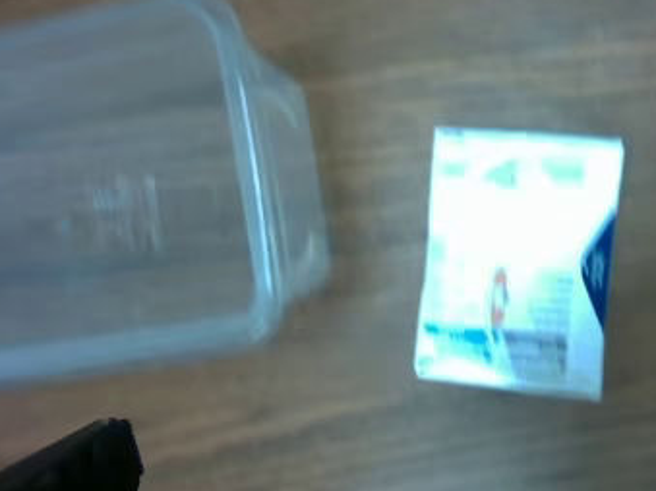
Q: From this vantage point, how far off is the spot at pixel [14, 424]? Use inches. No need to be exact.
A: 15 in or so.
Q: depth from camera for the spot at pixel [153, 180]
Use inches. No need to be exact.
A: 14 in or so.
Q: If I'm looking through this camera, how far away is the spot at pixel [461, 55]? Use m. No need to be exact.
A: The depth is 0.30 m.
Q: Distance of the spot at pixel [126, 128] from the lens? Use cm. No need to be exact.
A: I'd say 36 cm.
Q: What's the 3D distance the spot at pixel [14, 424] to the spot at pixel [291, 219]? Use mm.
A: Estimated: 220 mm.
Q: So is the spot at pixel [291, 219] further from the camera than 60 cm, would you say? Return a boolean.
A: false
